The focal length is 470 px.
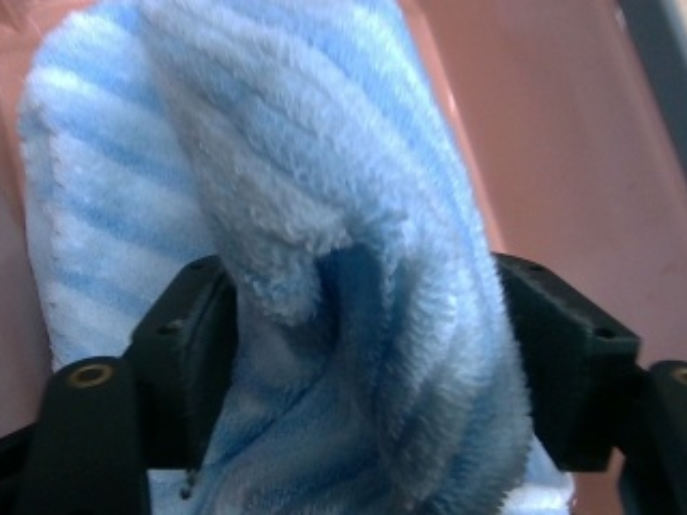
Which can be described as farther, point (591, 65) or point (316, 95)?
point (591, 65)

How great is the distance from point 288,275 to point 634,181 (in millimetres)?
126

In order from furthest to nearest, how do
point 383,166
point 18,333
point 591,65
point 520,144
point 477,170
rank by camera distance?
point 477,170 → point 520,144 → point 591,65 → point 18,333 → point 383,166

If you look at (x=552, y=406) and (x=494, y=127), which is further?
(x=494, y=127)

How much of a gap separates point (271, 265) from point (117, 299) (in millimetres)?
52

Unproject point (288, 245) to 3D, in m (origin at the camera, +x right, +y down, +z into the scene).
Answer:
(-0.009, -0.002, 0.077)

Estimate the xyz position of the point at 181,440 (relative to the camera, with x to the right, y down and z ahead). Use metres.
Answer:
(-0.024, 0.027, 0.067)

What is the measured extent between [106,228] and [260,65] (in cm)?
5.9

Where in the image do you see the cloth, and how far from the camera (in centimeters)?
[295, 162], 7.5 centimeters

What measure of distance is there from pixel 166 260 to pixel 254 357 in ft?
0.120

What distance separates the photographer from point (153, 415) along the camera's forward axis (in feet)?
0.218

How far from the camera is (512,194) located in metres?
0.198

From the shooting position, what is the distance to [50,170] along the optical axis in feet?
0.350

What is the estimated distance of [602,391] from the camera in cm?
7.3

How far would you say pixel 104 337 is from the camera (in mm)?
108

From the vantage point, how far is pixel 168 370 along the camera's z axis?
0.066m

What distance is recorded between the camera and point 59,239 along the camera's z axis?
0.105 meters

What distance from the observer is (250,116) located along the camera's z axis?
0.255 ft
